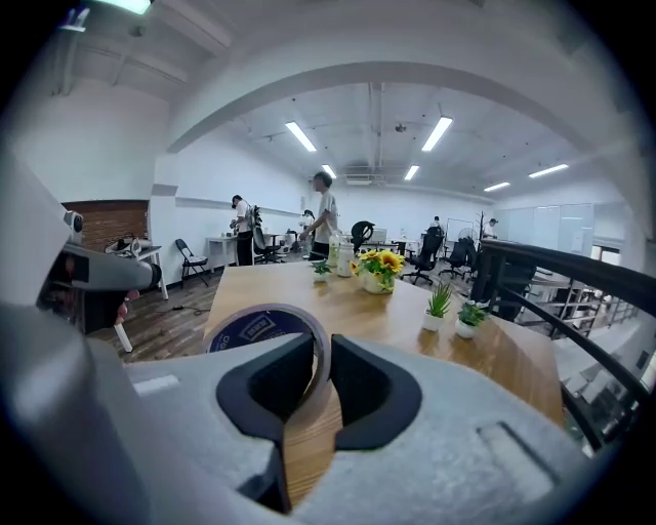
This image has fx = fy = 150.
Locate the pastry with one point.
I don't see a pastry.
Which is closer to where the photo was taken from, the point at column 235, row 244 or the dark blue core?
the dark blue core
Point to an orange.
I can't tell, because I don't see any orange.
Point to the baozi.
I can't tell, because I don't see any baozi.
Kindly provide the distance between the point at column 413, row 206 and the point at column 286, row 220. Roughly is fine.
4.6 m
